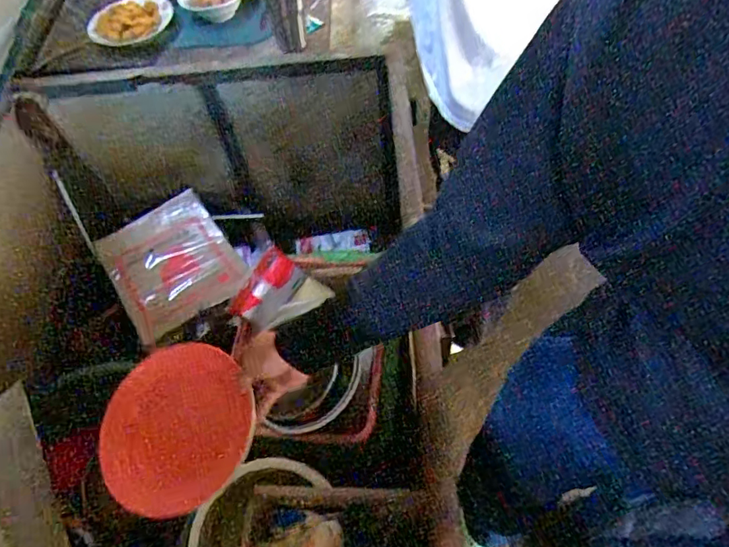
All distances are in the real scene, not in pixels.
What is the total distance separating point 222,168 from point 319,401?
71.6cm

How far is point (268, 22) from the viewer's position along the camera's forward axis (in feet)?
3.606

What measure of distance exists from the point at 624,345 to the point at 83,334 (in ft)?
3.203

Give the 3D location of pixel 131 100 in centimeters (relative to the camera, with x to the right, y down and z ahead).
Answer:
(-49.1, -36.6, 106.7)

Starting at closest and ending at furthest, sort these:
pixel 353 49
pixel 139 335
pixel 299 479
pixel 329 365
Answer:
pixel 299 479
pixel 329 365
pixel 139 335
pixel 353 49

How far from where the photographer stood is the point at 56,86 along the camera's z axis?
99.6 centimetres

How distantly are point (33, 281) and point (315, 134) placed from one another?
0.715 m

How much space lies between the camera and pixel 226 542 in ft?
2.650

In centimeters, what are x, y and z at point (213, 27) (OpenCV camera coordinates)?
(-33.7, -55.0, 113.0)

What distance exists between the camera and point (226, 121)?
1.188 metres

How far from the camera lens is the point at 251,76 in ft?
3.534

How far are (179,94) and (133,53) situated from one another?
0.470ft

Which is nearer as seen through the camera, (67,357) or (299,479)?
(299,479)

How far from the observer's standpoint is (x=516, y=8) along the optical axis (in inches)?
27.19

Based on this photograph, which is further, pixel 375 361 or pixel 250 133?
pixel 250 133

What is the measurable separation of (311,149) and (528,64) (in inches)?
36.90

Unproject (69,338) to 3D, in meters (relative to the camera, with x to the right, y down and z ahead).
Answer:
(-0.588, 0.130, 1.009)

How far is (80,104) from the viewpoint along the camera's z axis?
1.043 m

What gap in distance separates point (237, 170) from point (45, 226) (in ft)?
1.515

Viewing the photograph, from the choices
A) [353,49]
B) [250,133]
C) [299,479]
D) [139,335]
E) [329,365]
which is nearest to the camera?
[299,479]

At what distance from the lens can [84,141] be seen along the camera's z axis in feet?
3.781

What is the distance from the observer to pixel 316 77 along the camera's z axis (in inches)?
44.64
